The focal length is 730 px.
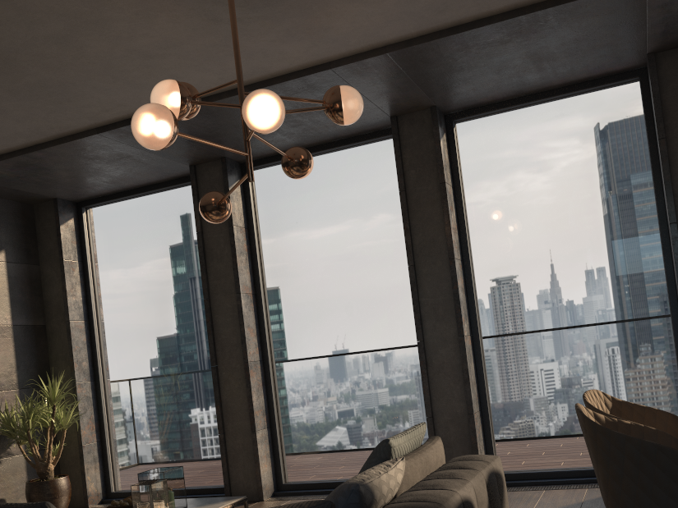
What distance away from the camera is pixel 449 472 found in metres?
3.02

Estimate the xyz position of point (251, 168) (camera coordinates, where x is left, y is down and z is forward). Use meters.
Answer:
(0.43, -0.41, 3.64)

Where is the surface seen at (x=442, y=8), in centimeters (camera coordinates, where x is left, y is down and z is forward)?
(-59, -139, 429)

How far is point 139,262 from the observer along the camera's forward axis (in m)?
7.13

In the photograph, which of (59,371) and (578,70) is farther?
(59,371)

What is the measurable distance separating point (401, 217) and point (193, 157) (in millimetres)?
1868

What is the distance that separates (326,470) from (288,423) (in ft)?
1.76

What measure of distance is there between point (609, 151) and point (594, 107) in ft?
1.18

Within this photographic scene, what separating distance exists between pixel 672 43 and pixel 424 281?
238 cm

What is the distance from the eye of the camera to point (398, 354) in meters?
6.01

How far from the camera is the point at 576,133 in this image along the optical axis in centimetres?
561

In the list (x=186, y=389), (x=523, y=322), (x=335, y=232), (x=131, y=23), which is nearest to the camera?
(x=131, y=23)

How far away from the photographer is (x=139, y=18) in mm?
4031

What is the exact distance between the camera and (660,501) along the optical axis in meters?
2.61

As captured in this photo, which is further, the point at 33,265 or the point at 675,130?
the point at 33,265

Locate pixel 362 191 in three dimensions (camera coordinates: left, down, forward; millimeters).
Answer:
(-198, -526, 6272)

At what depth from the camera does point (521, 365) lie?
561 cm

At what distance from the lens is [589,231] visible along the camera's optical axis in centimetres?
550

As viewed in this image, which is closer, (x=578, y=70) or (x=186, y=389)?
(x=578, y=70)

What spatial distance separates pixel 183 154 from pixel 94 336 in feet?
7.20

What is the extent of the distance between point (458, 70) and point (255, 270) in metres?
2.55

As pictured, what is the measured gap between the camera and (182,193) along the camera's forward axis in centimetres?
700

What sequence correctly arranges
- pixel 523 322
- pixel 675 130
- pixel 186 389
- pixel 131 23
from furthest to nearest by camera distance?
pixel 186 389
pixel 523 322
pixel 675 130
pixel 131 23
